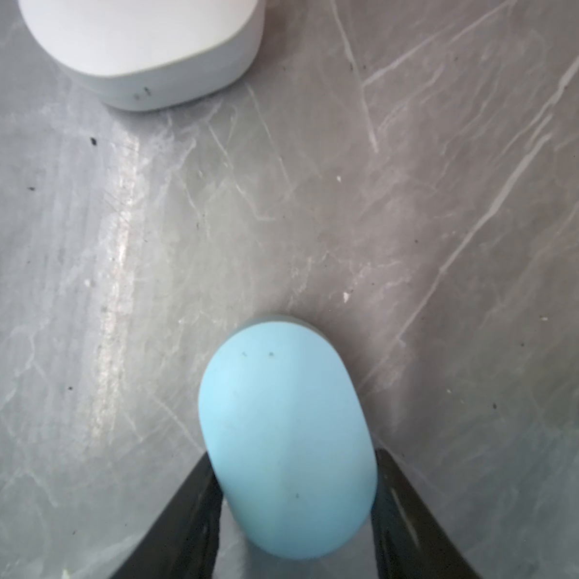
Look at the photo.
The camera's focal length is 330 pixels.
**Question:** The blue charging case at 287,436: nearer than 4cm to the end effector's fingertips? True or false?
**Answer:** true

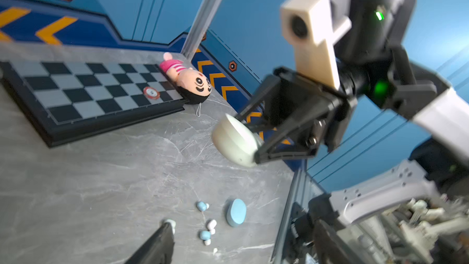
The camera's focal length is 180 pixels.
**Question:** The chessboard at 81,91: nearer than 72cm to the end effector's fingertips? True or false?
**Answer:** true

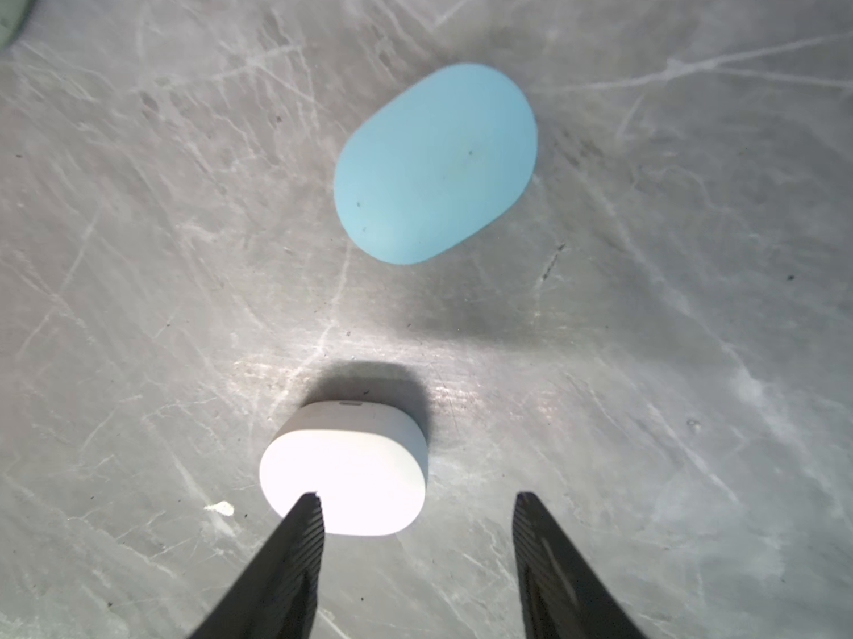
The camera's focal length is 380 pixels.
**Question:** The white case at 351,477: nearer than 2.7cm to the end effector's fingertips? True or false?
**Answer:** false

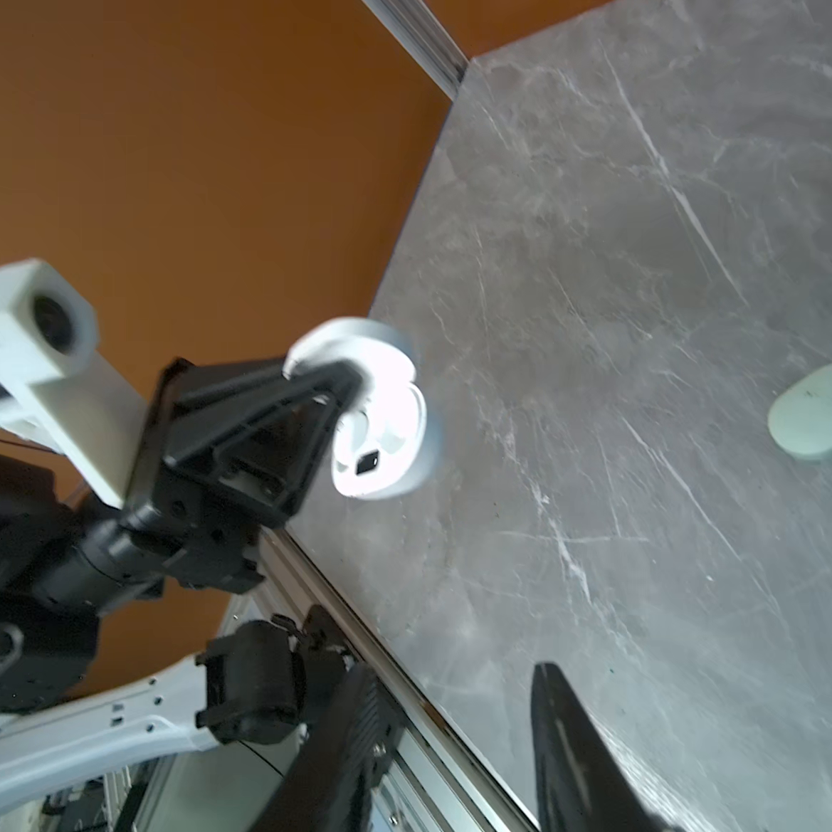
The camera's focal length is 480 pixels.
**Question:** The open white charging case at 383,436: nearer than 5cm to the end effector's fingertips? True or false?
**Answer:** false

